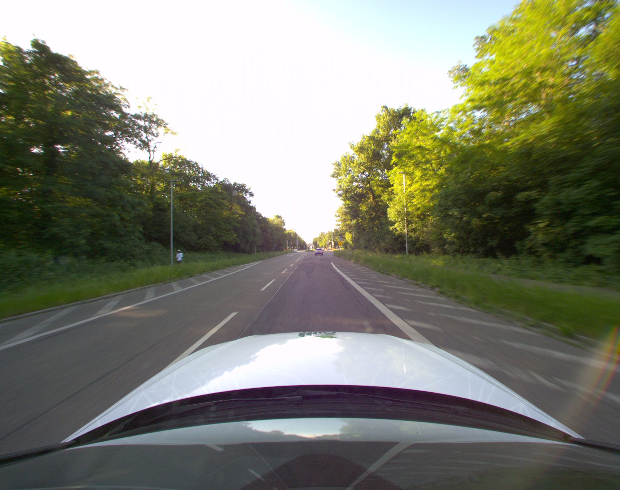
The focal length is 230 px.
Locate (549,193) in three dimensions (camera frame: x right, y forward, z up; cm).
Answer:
(948, 933, 199)

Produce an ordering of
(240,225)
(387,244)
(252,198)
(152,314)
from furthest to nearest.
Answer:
(252,198) > (240,225) > (387,244) > (152,314)

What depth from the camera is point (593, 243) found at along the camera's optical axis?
24.2 ft

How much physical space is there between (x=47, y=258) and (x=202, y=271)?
26.3 feet

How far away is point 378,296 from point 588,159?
8.32 meters

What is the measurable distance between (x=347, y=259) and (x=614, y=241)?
22.8 metres

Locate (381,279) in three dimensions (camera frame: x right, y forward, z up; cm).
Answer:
(343, 1175, -179)

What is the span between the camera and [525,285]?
557cm

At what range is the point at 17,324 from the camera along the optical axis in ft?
19.4

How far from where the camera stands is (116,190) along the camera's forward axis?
18.5 meters

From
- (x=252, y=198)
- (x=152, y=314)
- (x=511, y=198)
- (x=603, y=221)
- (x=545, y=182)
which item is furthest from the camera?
(x=252, y=198)

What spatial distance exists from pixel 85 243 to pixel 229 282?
11.4 meters

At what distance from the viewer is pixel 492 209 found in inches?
417

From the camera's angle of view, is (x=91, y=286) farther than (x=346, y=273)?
No

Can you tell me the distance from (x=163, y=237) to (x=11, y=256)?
14.9m

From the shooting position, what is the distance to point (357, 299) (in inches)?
275

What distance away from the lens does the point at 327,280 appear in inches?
449

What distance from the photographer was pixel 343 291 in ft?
27.3

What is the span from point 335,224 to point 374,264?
5192 centimetres

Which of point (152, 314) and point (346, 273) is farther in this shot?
point (346, 273)

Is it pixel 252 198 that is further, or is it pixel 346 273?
pixel 252 198

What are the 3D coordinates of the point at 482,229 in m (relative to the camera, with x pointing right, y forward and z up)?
(10.84, 14.99, 0.93)

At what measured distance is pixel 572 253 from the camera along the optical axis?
8810 millimetres
